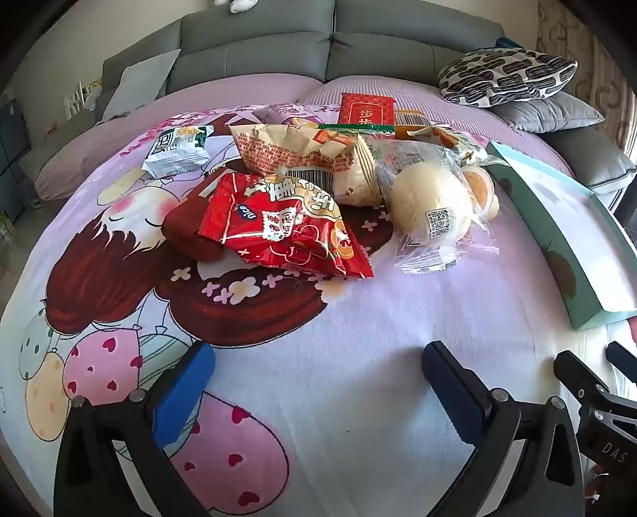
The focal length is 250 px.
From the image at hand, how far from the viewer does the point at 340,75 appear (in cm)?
70.0

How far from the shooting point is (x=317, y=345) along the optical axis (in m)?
0.11

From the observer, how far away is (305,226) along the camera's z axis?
11.4 centimetres

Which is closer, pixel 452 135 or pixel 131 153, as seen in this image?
pixel 452 135

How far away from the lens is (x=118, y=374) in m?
0.09

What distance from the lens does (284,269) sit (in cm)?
13.2

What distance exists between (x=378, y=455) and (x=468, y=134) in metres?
0.42

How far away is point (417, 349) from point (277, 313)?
70mm

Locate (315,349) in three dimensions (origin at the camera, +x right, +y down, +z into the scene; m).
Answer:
(-0.001, 0.034, 0.106)

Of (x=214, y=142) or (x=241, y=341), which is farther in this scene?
(x=214, y=142)

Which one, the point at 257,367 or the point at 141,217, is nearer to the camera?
the point at 257,367

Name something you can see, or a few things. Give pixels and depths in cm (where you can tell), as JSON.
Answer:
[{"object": "small white-green packet", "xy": [177, 151], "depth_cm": 16.7}, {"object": "red box", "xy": [366, 109], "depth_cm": 19.9}, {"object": "red packet", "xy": [286, 226], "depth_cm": 10.6}, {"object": "teal tray", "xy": [557, 222]}, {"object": "beige packet", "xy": [298, 153], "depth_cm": 12.9}]

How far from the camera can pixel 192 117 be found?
1.011ft

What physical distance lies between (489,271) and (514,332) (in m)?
0.04

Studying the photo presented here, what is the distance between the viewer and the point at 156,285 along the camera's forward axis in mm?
124

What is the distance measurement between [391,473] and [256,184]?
0.476ft

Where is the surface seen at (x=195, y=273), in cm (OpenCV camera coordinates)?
(-7.2, 0.0, 13.2)

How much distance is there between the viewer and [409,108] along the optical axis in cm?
35.8
